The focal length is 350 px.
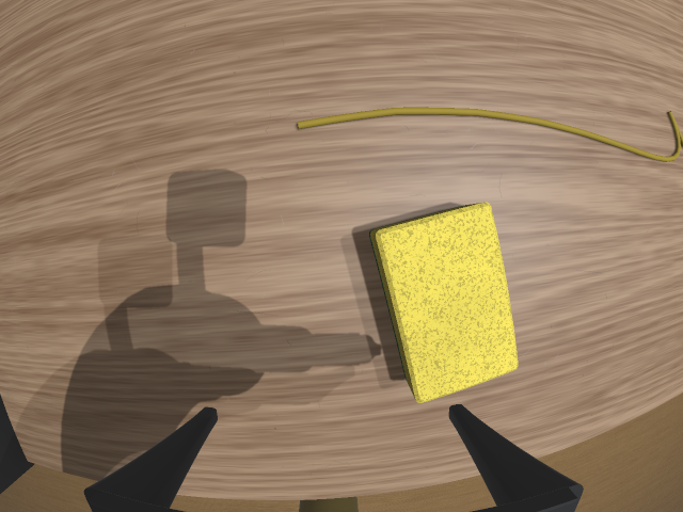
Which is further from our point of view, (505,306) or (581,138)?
(581,138)

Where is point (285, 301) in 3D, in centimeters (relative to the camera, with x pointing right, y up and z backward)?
(-3.1, -2.5, -18.9)

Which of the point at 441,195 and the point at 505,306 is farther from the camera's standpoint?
the point at 441,195

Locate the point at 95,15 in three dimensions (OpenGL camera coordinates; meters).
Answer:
(-0.180, 0.176, -0.169)

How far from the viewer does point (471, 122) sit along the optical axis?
0.183m

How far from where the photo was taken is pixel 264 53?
0.581 feet

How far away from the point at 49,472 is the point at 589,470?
229.7cm

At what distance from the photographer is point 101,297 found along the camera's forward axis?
7.35 inches

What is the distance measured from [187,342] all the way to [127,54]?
0.190 meters

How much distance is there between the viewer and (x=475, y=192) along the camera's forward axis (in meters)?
0.187

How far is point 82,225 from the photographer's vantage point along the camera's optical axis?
0.183m

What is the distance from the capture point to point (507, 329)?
161mm

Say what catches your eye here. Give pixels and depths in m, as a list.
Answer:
- sponge (447,299): 0.159 m

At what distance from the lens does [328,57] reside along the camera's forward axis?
0.178 m

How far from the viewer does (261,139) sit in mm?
182

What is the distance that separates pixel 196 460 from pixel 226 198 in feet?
0.573

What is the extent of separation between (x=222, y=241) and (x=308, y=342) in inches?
2.91
